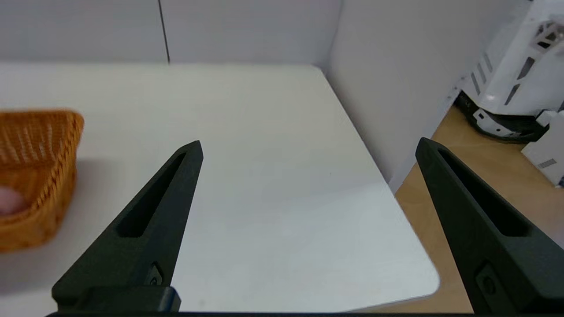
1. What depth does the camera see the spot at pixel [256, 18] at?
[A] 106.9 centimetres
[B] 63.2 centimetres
B
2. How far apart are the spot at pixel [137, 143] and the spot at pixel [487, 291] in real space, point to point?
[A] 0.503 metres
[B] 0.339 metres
A
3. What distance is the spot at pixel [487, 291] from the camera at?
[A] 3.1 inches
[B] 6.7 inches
A
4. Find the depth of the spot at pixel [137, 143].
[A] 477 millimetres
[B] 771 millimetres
A
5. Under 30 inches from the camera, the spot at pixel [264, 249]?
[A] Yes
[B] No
A
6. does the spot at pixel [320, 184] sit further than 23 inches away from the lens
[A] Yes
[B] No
B
